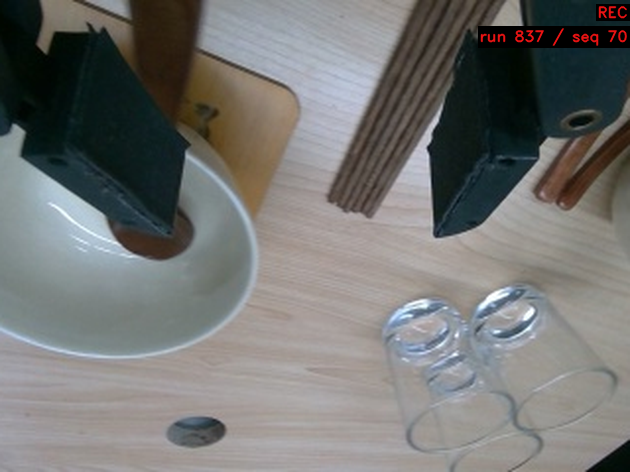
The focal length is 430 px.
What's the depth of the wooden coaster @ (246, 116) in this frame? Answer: 216 millimetres
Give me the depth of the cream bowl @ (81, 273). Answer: 221 millimetres
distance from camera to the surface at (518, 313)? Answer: 306 millimetres
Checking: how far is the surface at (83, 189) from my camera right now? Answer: 81 millimetres
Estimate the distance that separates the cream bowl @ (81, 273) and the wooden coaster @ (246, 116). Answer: 114 millimetres
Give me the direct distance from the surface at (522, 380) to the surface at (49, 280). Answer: 278 millimetres
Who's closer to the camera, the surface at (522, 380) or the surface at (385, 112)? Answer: the surface at (385, 112)
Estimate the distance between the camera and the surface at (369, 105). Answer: 223 millimetres
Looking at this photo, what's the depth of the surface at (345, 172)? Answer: 242 millimetres
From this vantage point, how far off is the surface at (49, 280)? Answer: 211 millimetres
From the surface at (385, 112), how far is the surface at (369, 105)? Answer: 9 millimetres
